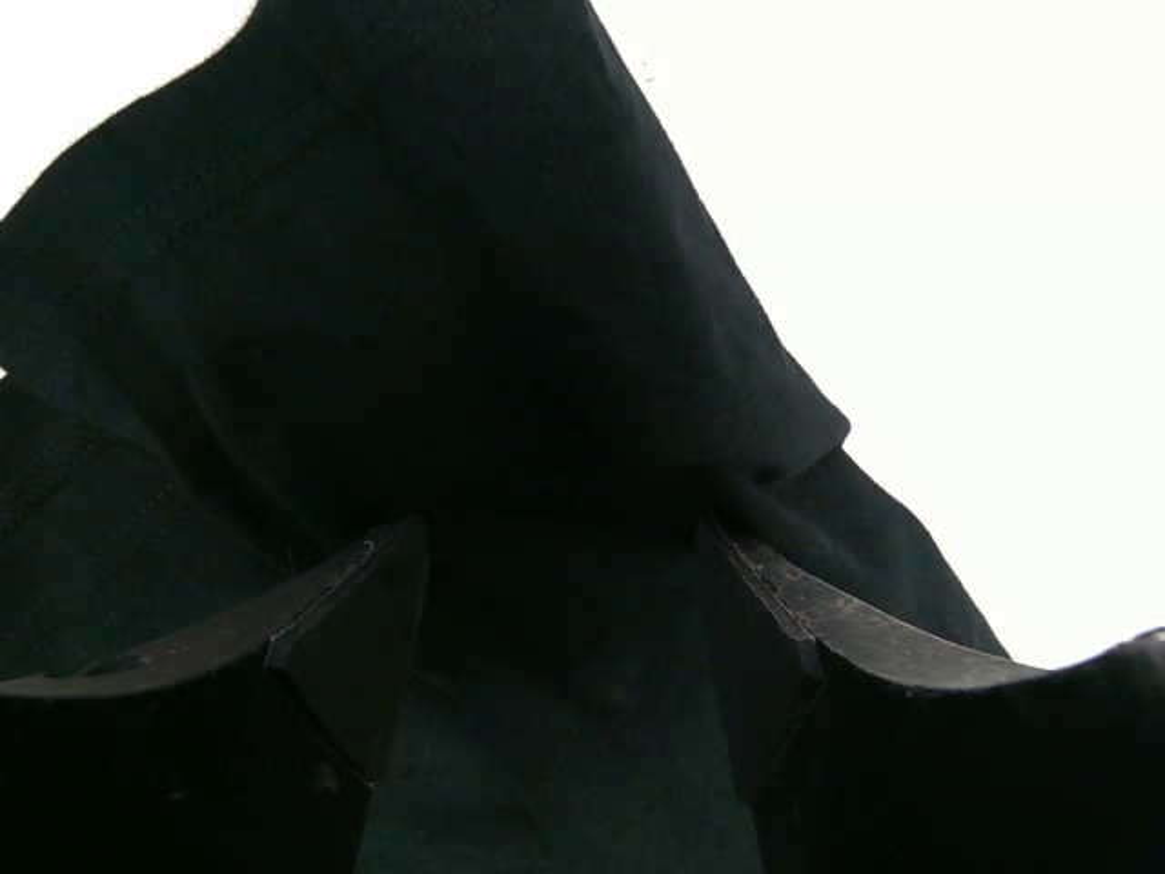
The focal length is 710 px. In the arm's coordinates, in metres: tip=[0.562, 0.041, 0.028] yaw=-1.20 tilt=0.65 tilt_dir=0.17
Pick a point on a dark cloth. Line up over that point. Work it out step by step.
Dark cloth: at (397, 263)
Spot straight below the gripper: (557, 516)
Gap right in the picture ≈ -0.030 m
Gap up in the picture ≈ 0.053 m
Picture right, in the arm's axes = (cos(yaw), sin(yaw)) = (cos(-1.20), sin(-1.20)) = (0.362, -0.932)
Picture up, in the arm's axes = (-sin(yaw), cos(yaw)) = (0.932, 0.362)
Move = gap right · picture right + gap up · picture up = -0.030 · (0.362, -0.932) + 0.053 · (0.932, 0.362) = (0.039, 0.047) m
New position = tip + move = (0.562, 0.041) + (0.039, 0.047) = (0.601, 0.088) m
Distance to move = √(0.039² + 0.047²) = 0.061 m
Lined up already (within 0.02 m)? 0.061 ≥ 0.02, so no
